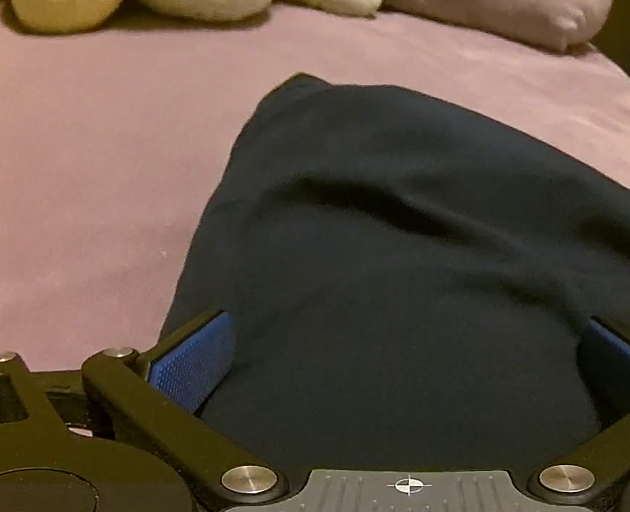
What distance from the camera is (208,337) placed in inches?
5.05

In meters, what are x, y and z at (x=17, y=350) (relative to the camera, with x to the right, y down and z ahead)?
(-0.117, 0.039, 0.186)

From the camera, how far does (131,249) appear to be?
0.25m

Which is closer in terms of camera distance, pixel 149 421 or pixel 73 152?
pixel 149 421

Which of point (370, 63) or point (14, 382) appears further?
point (370, 63)

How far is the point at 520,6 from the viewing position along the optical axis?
0.66 metres

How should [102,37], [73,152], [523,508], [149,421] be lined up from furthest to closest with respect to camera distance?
[102,37]
[73,152]
[149,421]
[523,508]

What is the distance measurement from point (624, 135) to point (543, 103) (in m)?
0.10

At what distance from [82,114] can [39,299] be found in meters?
0.18

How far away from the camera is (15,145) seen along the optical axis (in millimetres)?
298

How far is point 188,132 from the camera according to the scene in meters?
0.34

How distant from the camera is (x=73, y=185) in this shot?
0.28 metres

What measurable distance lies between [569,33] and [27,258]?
757 millimetres

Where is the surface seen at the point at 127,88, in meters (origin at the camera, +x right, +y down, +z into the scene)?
(-0.146, -0.122, 0.381)

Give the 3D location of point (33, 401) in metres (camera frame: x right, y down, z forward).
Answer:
(-0.048, 0.025, 0.081)

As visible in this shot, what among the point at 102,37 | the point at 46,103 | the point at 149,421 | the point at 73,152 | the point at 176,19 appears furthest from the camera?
the point at 176,19

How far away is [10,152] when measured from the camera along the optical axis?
0.951ft

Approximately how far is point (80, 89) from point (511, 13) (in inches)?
23.00

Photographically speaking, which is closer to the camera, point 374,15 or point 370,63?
point 370,63

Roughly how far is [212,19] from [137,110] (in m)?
0.21

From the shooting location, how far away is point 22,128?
0.31 meters

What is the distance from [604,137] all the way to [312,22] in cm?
34.4

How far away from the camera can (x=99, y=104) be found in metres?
0.35
